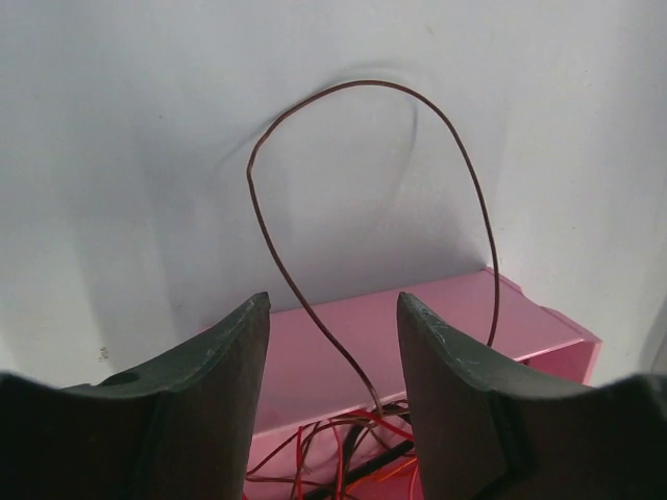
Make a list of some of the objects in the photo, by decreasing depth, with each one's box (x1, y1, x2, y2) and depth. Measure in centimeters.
black cable: [304, 441, 414, 500], 26.2 cm
black cable: [331, 424, 366, 500], 24.9 cm

